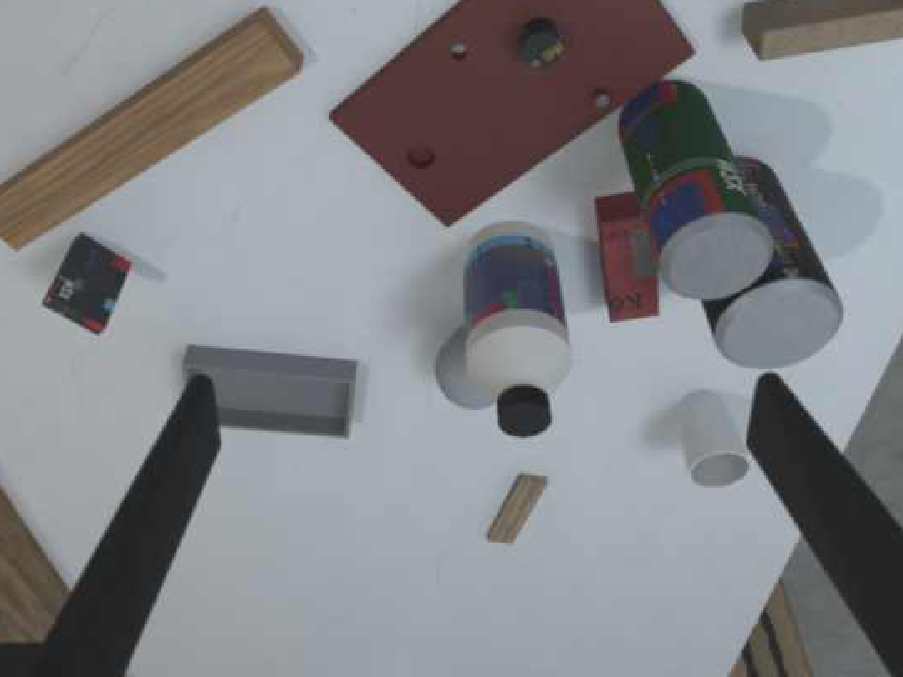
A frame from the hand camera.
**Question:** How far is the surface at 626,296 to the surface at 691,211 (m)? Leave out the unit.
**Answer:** 0.17

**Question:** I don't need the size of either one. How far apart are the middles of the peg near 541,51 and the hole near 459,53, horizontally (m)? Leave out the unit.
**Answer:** 0.04

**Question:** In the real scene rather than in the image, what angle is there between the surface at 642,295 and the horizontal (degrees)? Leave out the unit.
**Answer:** 0

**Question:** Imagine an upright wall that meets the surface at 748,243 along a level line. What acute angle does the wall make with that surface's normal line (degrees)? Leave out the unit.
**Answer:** 0

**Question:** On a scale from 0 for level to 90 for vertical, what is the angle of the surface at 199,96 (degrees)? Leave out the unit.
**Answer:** 0

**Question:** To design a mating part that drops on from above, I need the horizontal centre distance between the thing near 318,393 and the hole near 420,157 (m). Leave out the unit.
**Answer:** 0.24

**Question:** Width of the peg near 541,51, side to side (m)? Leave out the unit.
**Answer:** 0.02

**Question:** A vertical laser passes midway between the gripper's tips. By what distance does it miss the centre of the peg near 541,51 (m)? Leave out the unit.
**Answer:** 0.08

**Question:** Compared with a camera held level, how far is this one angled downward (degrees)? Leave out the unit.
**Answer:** 45

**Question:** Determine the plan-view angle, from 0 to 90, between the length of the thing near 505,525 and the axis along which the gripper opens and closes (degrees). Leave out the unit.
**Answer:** 76

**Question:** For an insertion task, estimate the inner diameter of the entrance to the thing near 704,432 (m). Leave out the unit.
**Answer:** 0.04

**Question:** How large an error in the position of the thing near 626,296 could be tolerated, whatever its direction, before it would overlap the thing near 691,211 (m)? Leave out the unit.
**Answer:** 0.02

